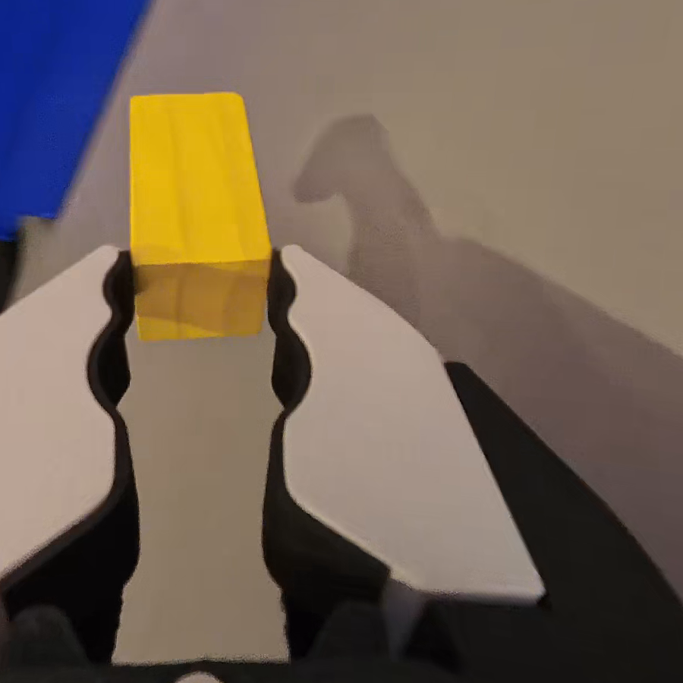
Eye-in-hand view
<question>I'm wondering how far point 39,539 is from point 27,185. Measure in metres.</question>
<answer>0.334</answer>
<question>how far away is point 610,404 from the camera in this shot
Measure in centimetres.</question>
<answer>15.0</answer>
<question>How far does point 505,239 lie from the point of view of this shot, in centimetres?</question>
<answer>16.9</answer>
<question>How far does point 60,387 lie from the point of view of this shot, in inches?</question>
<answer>3.3</answer>
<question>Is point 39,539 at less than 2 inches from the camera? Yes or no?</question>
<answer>No</answer>
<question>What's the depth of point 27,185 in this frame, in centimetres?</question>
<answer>33.4</answer>
